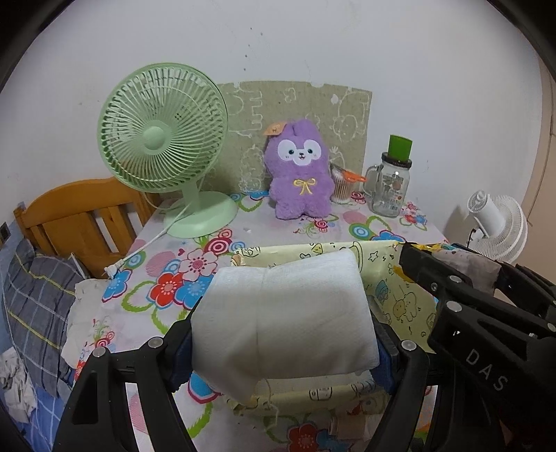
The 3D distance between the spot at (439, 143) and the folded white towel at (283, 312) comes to 70.8 cm.
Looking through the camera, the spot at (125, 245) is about 58.3 cm away.
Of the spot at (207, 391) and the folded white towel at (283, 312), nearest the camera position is the folded white towel at (283, 312).
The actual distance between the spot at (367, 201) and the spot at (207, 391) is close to 52.3 cm.
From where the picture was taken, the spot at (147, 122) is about 21.9 cm away.
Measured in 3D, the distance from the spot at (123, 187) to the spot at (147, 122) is 33.6 cm.
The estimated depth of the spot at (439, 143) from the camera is 47.1 cm.
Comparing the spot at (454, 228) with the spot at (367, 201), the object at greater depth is the spot at (454, 228).
